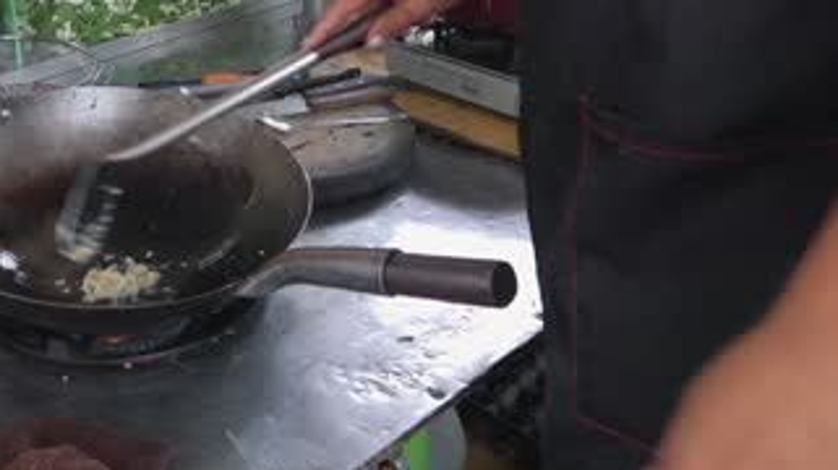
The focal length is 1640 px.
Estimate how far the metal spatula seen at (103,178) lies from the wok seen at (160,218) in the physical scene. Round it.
6 cm.
